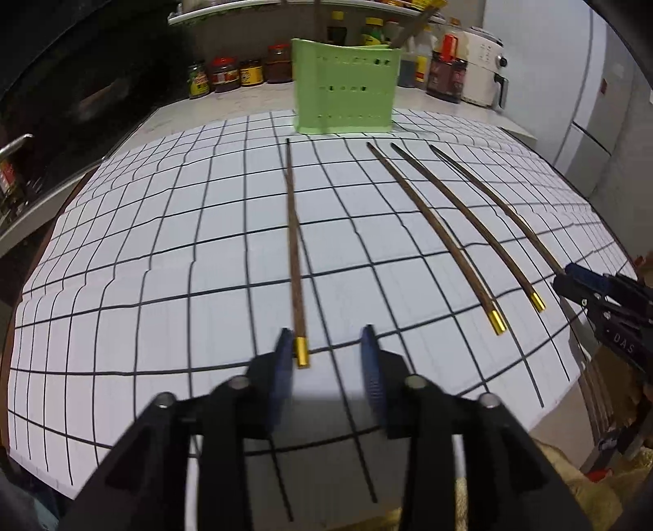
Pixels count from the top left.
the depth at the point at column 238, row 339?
12.9 cm
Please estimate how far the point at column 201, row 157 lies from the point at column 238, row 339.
24.3 cm
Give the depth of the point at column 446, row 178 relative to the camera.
24.1 cm
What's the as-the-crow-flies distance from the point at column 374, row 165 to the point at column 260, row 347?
21.3 cm
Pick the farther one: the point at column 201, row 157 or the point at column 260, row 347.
The point at column 201, row 157
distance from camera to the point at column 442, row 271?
16.2 cm
